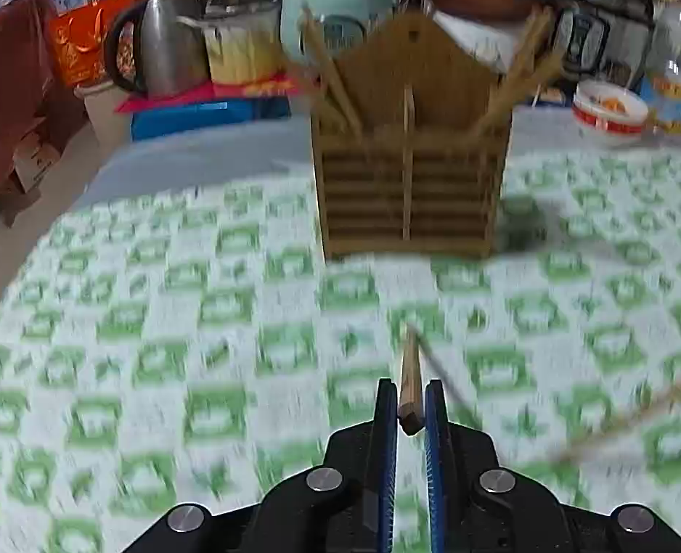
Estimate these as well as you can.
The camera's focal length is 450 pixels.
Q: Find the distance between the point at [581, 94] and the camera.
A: ~54.7 centimeters
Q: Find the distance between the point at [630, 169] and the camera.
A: ~47.9 centimeters
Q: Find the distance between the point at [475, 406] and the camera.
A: ~26.1 centimeters
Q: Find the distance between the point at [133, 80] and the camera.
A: ~79.5 centimeters
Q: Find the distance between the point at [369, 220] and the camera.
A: ~35.4 centimeters
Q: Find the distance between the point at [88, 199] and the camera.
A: ~52.9 centimeters
